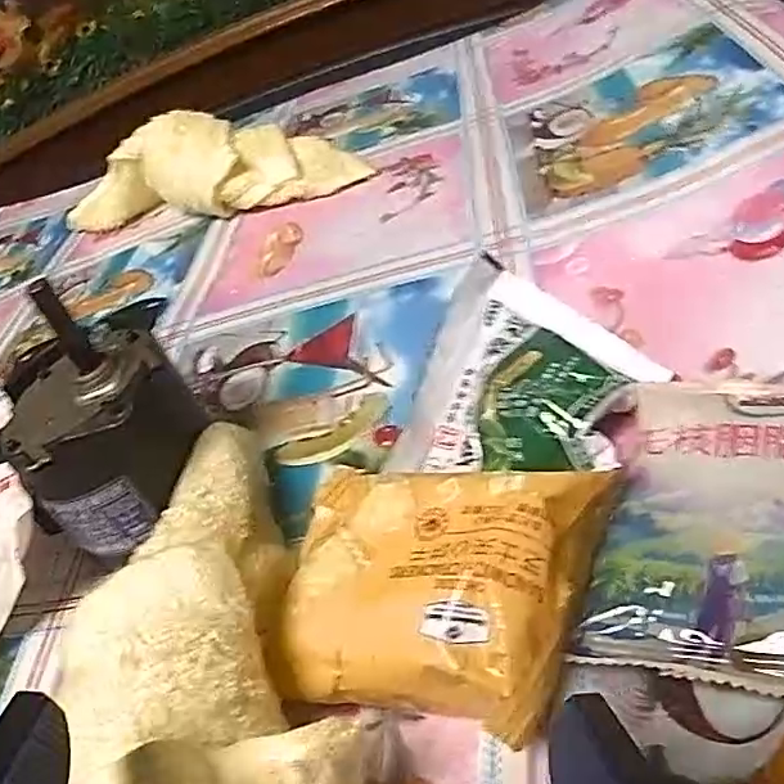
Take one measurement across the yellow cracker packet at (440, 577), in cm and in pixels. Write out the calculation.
Real size ≈ 5.1 cm
Opposite edges: (412, 706), (463, 473)
Apparent size = √((463 − 412)² + (706 − 473)²) = 239 px
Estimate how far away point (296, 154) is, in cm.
40.5
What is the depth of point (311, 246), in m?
0.35
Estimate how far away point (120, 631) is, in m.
0.15
